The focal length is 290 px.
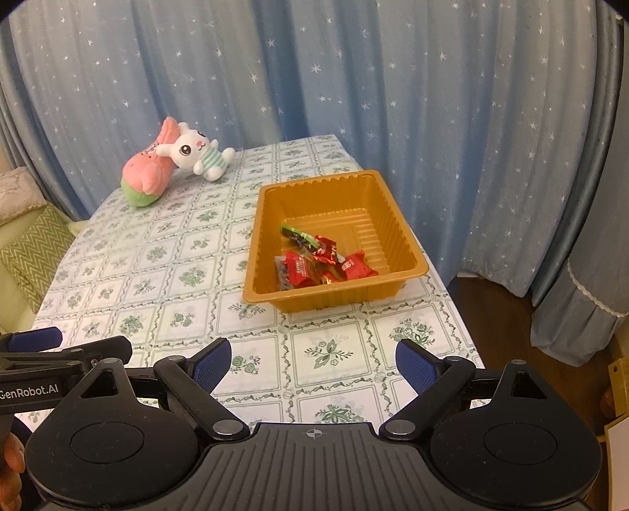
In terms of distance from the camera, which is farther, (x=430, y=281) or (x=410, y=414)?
(x=430, y=281)

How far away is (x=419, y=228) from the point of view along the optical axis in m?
1.070

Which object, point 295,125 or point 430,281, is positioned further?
point 295,125

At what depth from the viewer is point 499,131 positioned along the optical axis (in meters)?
0.784

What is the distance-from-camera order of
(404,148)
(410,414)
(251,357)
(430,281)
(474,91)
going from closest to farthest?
(410,414) → (251,357) → (430,281) → (474,91) → (404,148)

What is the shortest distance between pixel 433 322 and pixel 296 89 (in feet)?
2.618

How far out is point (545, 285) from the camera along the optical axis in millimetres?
996

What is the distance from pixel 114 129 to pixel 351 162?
3.113ft

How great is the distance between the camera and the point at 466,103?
2.210ft

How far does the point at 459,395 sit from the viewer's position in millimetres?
73

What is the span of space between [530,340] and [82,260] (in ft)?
5.301

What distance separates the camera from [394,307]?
35.7cm

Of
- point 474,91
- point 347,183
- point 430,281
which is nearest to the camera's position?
point 430,281

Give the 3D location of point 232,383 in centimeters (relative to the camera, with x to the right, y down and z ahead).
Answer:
(-9.3, 12.7, 31.3)

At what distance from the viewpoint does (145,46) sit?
0.680 m

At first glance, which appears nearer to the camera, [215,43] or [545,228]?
[215,43]

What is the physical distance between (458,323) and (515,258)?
1045 mm

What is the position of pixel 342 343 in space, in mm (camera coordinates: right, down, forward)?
(33, 83, 333)

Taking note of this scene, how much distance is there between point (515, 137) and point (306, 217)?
2.820 ft

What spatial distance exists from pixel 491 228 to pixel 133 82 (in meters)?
1.528

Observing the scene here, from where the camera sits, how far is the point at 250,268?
35.5 cm

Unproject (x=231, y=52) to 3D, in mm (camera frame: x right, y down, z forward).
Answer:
(-234, -629, 645)

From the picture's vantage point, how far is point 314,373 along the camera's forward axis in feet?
1.024
